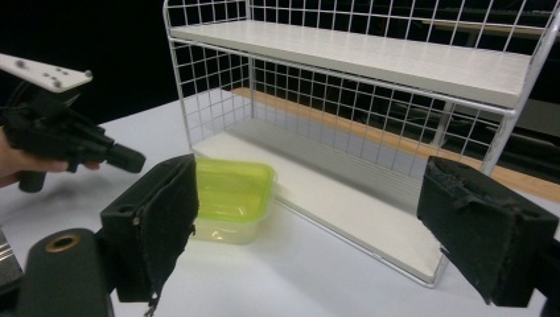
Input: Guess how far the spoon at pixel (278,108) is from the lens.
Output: I can't see the spoon here.
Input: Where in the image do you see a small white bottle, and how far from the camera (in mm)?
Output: This photo doesn't show any small white bottle.
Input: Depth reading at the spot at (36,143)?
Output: approximately 294 millimetres
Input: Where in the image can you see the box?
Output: (231,194)
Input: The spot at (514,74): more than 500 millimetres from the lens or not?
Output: no
